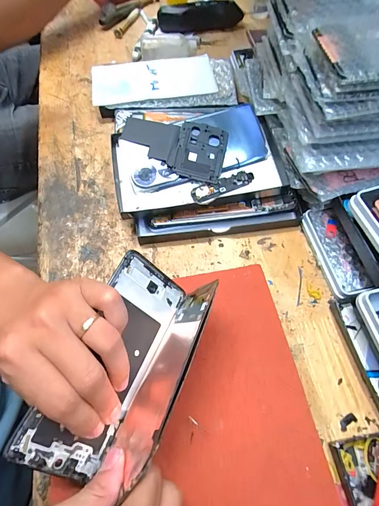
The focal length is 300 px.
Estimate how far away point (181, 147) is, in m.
0.32
